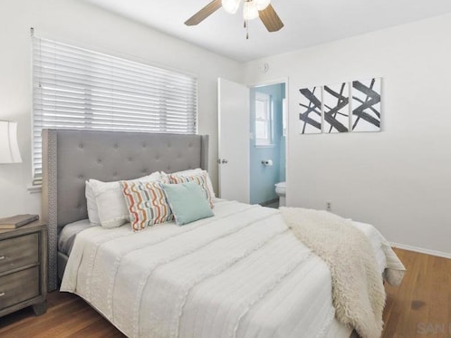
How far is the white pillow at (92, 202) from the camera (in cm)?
216.2
